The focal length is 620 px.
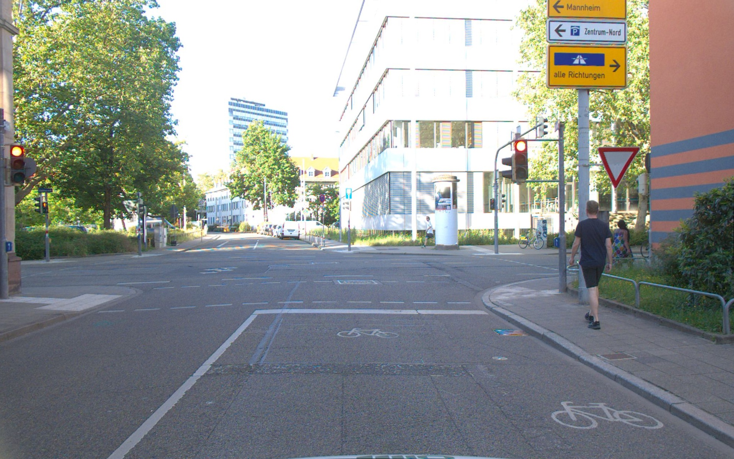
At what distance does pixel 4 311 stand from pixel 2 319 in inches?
39.4

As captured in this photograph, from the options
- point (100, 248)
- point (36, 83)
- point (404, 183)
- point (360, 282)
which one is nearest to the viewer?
point (360, 282)

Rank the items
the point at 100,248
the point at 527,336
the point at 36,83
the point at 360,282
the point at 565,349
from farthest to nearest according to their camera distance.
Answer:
the point at 100,248 > the point at 36,83 > the point at 360,282 > the point at 527,336 > the point at 565,349

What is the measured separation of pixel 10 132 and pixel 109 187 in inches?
1238

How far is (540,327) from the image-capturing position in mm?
9363

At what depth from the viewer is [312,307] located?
11735mm

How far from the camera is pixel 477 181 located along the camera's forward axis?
4797cm

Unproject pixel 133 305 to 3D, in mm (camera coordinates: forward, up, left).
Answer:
(13269, -1624, 5141)

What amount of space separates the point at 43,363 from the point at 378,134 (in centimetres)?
4626

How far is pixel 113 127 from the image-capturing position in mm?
36050

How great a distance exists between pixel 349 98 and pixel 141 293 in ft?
210

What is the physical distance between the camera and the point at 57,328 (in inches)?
410

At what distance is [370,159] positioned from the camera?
2335 inches

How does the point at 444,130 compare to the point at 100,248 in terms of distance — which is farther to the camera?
the point at 444,130

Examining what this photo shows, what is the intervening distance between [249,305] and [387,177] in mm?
36843

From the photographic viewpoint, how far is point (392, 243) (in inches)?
1606

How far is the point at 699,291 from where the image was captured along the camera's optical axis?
842cm

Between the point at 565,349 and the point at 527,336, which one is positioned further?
the point at 527,336

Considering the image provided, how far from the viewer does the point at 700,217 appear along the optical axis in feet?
31.2

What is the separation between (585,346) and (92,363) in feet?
20.3

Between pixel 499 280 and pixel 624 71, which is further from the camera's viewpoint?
pixel 499 280

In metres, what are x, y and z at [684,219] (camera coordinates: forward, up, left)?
(9.79, 0.09, -4.94)

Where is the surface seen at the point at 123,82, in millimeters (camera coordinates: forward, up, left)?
(32108, 7075, 12970)
